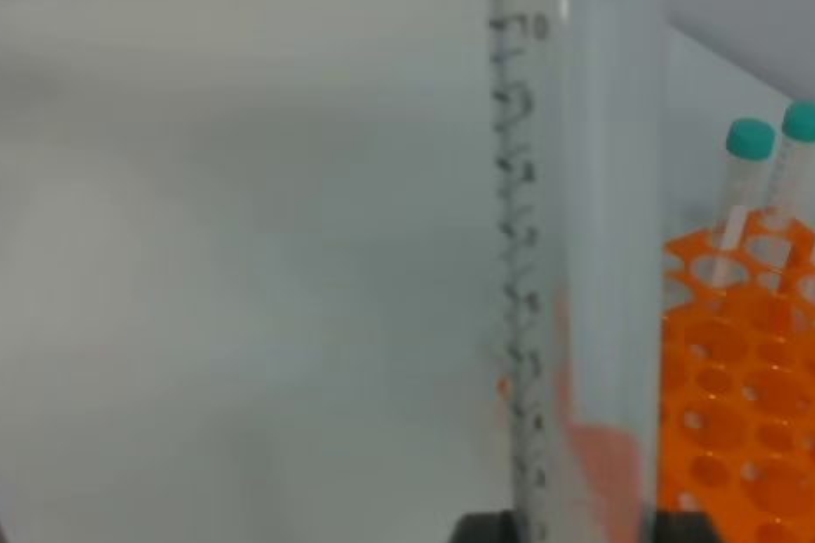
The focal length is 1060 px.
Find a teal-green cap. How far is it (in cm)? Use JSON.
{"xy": [751, 138], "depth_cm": 46.3}
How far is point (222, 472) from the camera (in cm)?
42.9
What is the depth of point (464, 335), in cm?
51.1
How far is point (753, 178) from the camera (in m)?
0.48
